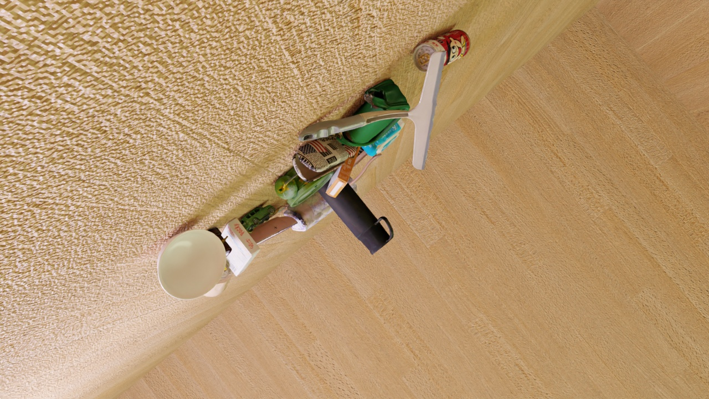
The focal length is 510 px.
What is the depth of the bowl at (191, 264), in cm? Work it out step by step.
Edges: (191, 230), (191, 299)
Physical span ≈ 11.5 cm
Apparent span = 299 - 230 = 69 px
Depth = focal length * physical span / apparent span = 510 * 11.5 / 69 = 85.0 cm
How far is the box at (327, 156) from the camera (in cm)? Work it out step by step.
Edges: (301, 178), (355, 147)
Physical span ≈ 11.8 cm
Apparent span = sqrt((355 - 301)^2 + (178 - 147)^2) = 62 px
Depth = focal length * physical span / apparent span = 510 * 11.8 / 62 = 97.1 cm
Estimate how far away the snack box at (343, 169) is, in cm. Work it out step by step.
Edges: (360, 148), (329, 196)
Physical span ≈ 12.4 cm
Apparent span = sqrt((360 - 329)^2 + (196 - 148)^2) = 57 px
Depth = focal length * physical span / apparent span = 510 * 12.4 / 57 = 110.9 cm
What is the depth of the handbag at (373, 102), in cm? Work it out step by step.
Edges: (397, 85), (341, 143)
Physical span ≈ 15.2 cm
Apparent span = sqrt((397 - 341)^2 + (143 - 85)^2) = 81 px
Depth = focal length * physical span / apparent span = 510 * 15.2 / 81 = 95.7 cm
